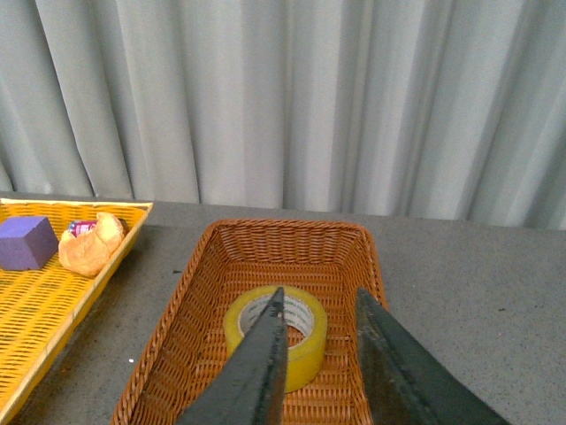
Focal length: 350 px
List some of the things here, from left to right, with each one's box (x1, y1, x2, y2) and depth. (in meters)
purple block: [0, 216, 58, 270], 0.501 m
yellow basket: [0, 198, 153, 425], 0.459 m
gray curtain: [0, 0, 566, 229], 0.616 m
brown wicker basket: [111, 220, 386, 425], 0.379 m
yellow tape roll: [224, 286, 327, 392], 0.399 m

